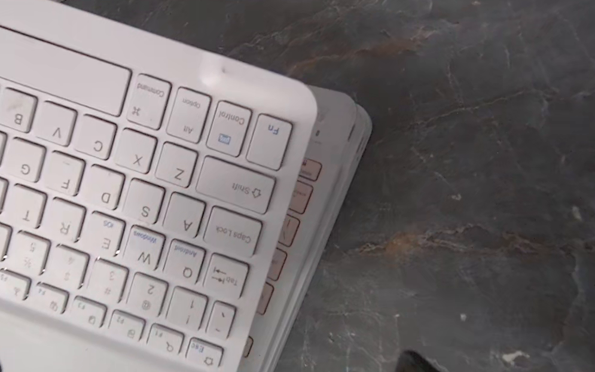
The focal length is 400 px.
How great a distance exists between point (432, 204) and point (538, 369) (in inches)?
2.74

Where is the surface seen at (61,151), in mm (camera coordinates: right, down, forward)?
(-94, -13, 144)

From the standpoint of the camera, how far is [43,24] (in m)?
0.137

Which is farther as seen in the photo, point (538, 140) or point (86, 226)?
point (538, 140)

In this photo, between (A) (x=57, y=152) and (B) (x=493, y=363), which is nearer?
(A) (x=57, y=152)

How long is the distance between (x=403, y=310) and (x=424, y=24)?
13.9 centimetres

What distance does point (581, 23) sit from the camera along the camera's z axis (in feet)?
0.699

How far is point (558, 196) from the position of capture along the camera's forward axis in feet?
0.658

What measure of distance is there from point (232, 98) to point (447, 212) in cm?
11.7

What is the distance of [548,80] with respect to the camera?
21.2 centimetres

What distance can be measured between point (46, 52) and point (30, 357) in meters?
0.116

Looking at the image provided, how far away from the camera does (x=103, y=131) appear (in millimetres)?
146

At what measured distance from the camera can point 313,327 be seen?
216 mm

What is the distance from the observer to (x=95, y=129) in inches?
5.72

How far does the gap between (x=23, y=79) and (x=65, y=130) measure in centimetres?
2.6

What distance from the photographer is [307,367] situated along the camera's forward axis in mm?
213

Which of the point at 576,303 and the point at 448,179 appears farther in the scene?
the point at 448,179

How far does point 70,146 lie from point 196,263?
0.067 meters

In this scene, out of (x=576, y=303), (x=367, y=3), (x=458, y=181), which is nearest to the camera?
(x=576, y=303)

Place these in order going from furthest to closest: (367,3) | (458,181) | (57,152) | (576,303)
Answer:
(367,3) > (458,181) > (576,303) > (57,152)

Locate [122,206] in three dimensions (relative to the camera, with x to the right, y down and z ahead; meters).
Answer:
(-0.070, 0.008, 0.150)

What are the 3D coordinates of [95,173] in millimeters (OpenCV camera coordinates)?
(-80, -4, 147)

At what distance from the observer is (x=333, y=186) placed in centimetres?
21.9
